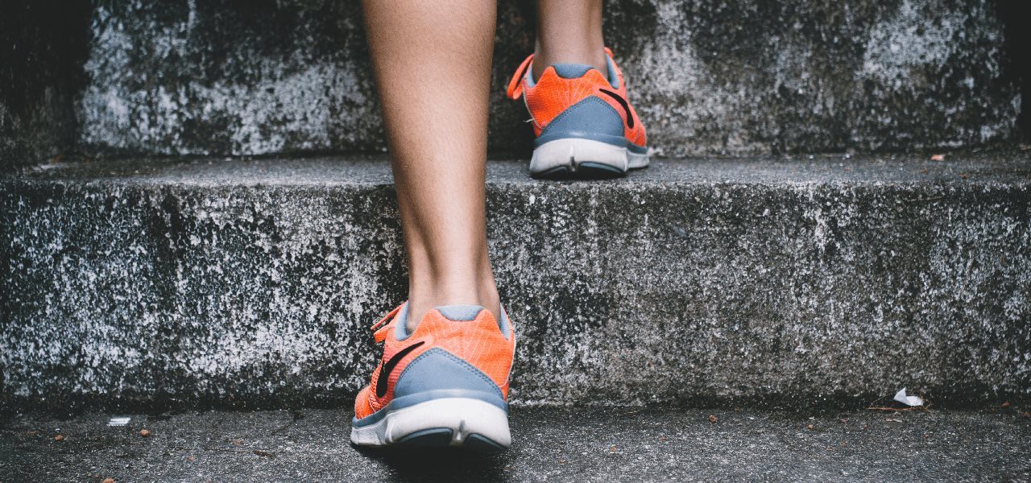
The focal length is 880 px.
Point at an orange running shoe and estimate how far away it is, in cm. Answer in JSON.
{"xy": [439, 382], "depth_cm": 55.3}
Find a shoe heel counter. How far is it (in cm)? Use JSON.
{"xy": [446, 377], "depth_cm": 55.6}
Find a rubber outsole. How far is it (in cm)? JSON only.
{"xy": [437, 424], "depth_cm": 53.8}
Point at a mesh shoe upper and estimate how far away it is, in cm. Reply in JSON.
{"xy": [437, 336], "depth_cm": 57.2}
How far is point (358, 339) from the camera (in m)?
0.711
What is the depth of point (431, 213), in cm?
59.5
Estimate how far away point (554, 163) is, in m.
0.712
